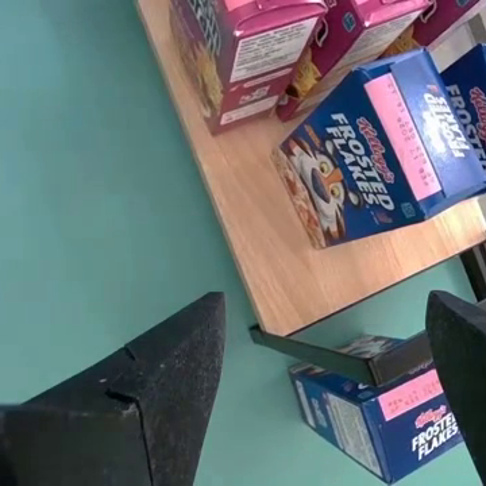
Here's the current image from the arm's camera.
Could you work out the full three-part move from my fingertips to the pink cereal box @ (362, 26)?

Go 0.7 inches to the right, 3.1 inches up and 4.9 inches forward.

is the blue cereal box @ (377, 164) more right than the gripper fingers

yes

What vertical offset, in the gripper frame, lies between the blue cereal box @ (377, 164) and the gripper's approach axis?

Target offset 0.8 inches up.

